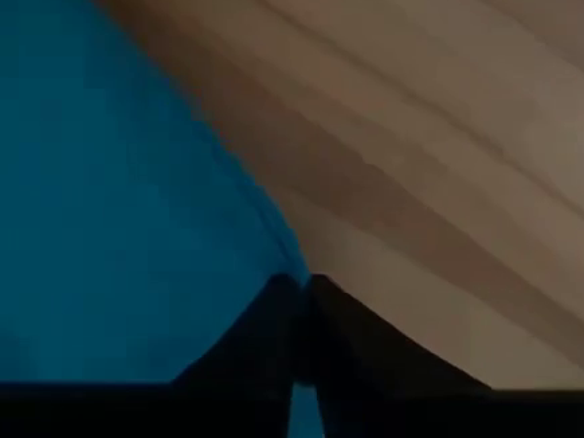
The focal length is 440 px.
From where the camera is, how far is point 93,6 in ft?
0.438

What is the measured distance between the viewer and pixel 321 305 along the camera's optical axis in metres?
0.085

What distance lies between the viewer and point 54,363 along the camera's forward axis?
0.131 meters

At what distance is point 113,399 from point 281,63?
123 millimetres

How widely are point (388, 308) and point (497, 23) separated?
0.096m

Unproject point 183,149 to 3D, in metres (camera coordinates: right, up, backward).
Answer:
(-0.034, 0.022, -0.134)

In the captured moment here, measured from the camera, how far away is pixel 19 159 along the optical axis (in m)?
0.131

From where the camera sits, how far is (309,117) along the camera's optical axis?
0.138m

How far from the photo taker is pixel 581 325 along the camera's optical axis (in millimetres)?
138

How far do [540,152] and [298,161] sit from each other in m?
0.075

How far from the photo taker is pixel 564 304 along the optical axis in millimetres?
138

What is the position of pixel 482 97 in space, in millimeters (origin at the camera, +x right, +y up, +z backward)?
(59, 38, -140)

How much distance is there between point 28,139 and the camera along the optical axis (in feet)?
0.429

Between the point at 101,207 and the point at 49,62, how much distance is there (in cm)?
4.8

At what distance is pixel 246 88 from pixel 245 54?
0.011m

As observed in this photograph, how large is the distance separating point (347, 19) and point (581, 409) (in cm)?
13.0

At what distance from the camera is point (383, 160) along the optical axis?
13.8 centimetres

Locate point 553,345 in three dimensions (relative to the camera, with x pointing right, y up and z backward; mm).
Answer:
(79, -38, -138)
